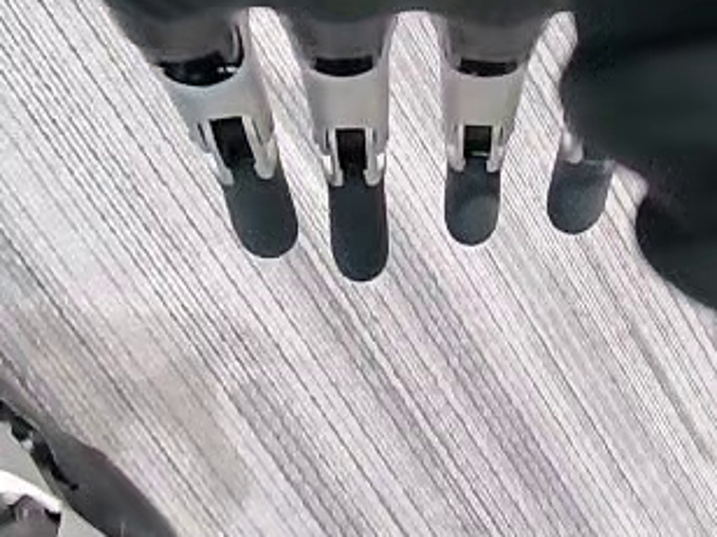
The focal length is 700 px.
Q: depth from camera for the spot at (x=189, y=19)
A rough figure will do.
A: Around 10 cm.
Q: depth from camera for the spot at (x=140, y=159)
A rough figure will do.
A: Around 44 cm.
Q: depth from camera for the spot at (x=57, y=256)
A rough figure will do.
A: Around 42 cm.
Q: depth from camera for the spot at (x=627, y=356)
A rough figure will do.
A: Around 51 cm.
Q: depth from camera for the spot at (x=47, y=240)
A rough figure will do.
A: Around 42 cm.
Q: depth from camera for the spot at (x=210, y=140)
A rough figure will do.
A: Around 14 cm.
